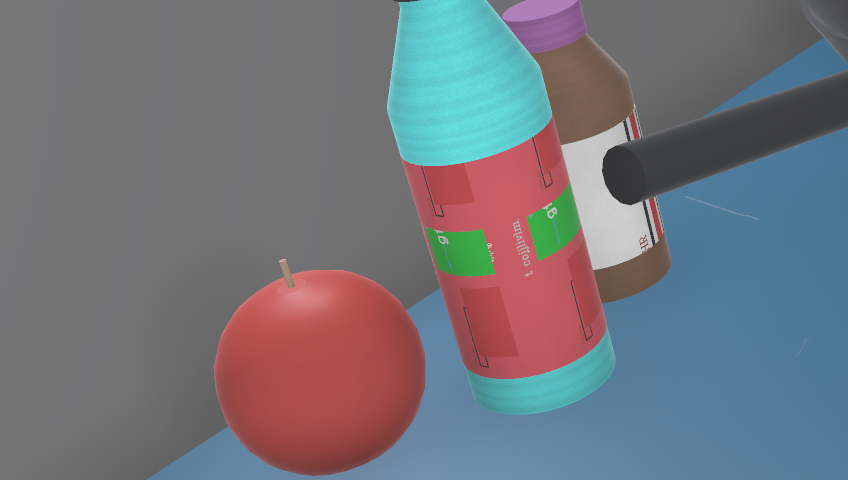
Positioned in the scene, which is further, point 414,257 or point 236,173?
point 414,257

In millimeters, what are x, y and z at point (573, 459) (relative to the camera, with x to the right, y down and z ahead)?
(50, 73, 527)

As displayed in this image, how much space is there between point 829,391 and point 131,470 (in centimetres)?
25.4

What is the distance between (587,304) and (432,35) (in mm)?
112

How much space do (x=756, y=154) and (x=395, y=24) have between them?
0.155 metres

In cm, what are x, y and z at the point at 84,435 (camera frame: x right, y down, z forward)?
(-12.3, 7.1, 57.5)

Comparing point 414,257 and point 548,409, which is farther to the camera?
point 414,257

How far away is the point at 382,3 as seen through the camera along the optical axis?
25.07 inches

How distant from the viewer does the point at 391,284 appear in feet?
2.163

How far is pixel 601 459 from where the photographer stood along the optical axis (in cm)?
52.2

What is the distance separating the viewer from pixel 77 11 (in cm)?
55.1

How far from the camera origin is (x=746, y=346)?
1.845 ft

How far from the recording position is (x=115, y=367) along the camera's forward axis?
1.902 feet

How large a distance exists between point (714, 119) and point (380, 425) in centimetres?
16.9

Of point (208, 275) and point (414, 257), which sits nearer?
point (208, 275)

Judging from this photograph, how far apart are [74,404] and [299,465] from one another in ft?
0.299

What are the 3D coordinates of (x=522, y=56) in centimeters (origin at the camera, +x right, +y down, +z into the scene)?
(3.3, -6.1, 52.8)

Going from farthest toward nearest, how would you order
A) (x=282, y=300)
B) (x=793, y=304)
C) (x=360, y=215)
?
(x=360, y=215), (x=793, y=304), (x=282, y=300)

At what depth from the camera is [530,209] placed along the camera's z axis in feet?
1.745

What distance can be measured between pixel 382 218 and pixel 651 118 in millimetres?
165

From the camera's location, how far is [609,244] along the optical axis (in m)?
0.612

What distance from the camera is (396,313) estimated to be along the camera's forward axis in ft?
1.787

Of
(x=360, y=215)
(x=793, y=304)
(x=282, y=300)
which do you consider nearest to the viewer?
(x=282, y=300)
